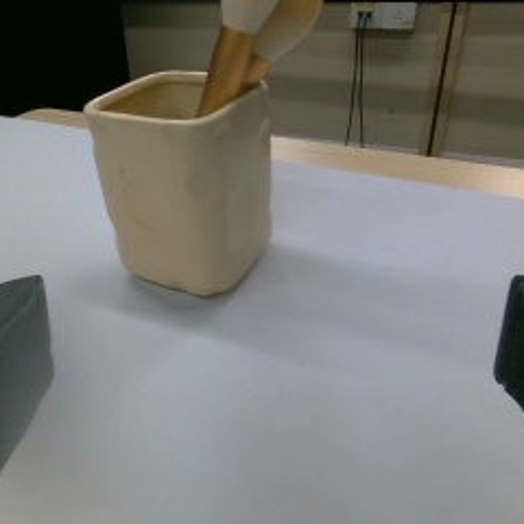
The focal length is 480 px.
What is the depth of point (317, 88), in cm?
148.1
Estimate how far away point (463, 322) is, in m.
0.249
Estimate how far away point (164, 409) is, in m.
0.219
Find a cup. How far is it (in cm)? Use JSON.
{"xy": [184, 182], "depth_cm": 23.2}
